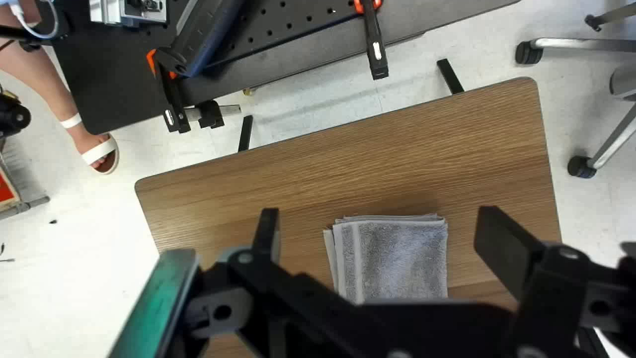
Q: If I'm looking through this camera, how far away is the table at x=398, y=154?
A: 0.530 m
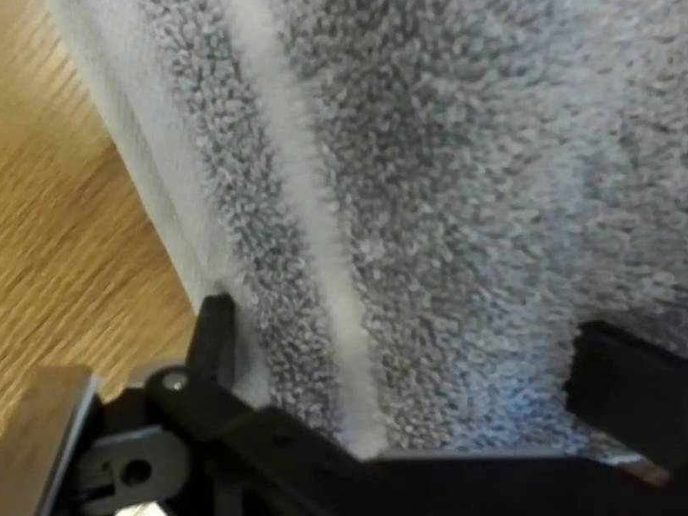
Q: If I'm looking through this camera, how far away is the towel at x=475, y=154?
A: 0.137 m
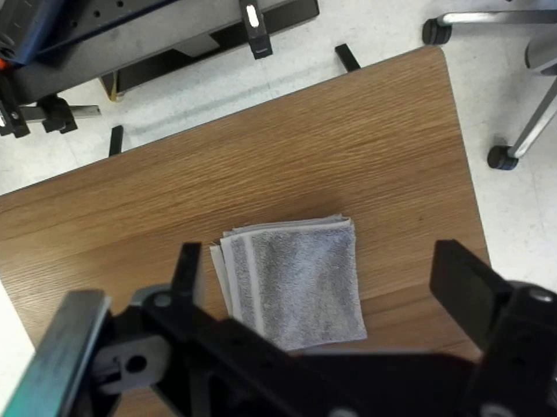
Q: If I'm looking through this camera, how far away is the towel at x=306, y=284?
A: 0.549 m
